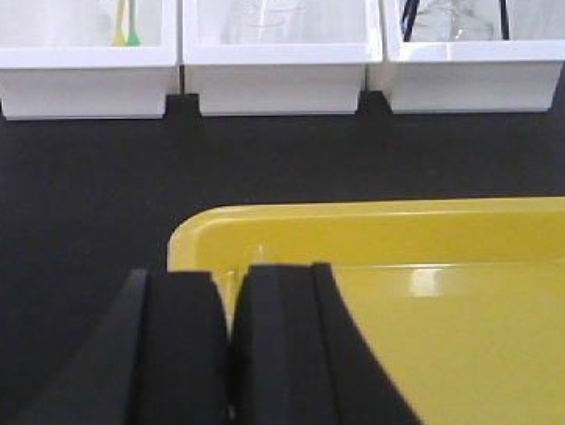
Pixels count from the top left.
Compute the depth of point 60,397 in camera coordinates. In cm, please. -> Approximately 8.3 cm.
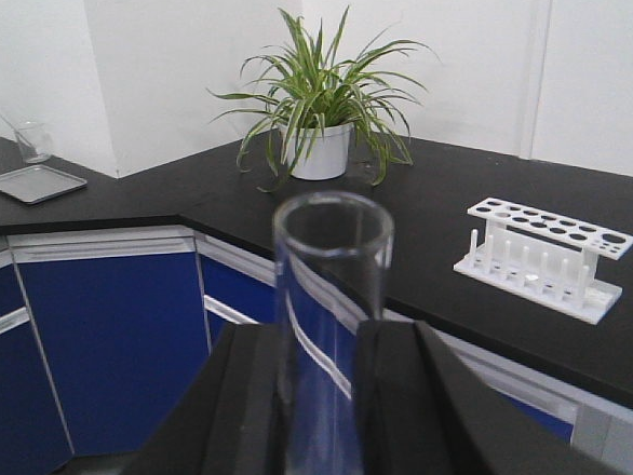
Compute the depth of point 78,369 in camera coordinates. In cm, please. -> Approximately 128.1 cm.
